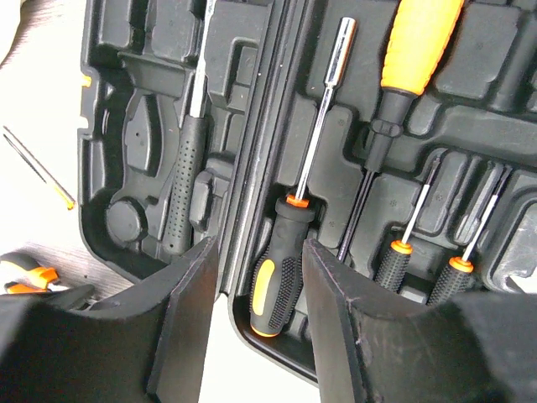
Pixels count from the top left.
how far is the hand from the black plastic tool case at pixel <269, 46> at the finger tips
0.108 meters
Distance of the small orange-tipped screwdriver at pixel <390, 274> from the gripper fingertips?
0.081 meters
